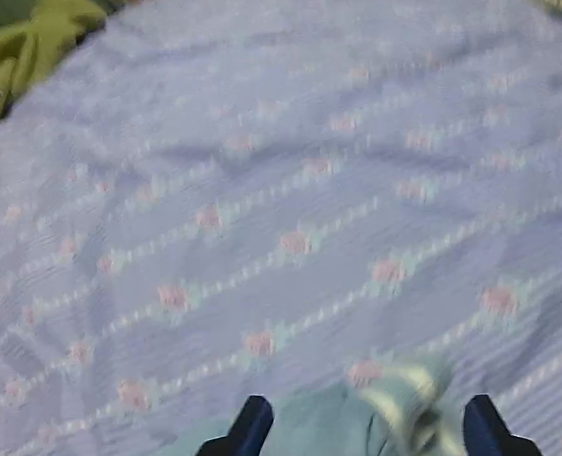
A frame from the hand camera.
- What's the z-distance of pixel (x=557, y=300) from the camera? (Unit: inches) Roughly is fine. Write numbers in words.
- Eight inches
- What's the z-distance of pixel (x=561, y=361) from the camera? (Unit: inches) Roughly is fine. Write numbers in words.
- Seven inches
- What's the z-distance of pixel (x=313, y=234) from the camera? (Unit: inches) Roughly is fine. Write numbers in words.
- Ten inches
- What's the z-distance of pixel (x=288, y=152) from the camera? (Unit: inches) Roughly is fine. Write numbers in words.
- Twelve inches
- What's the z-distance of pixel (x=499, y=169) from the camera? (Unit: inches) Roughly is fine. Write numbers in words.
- Ten inches
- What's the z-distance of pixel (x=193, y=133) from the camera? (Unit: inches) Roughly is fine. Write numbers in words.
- Fourteen inches
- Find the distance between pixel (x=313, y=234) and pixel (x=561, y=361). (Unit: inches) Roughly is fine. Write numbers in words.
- Seven inches
